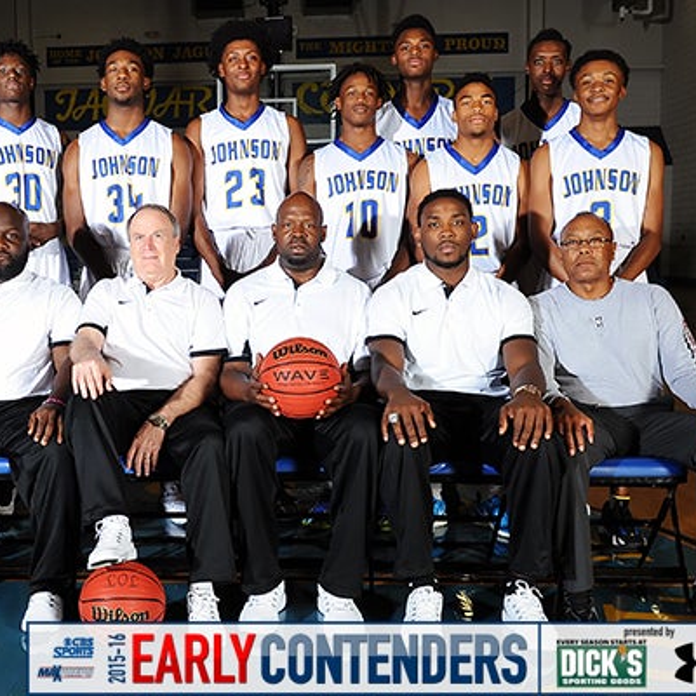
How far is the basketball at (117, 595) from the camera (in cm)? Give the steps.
Edge pixels: (78, 594), (166, 594)
Physical size ≈ 23.3 cm
Size in the image = 166 - 78 = 88 px
Focal length ≈ 910 px
Distance from the camera = focal length * physical size / size in the image = 910 * 23.3 / 88 = 240.9 cm
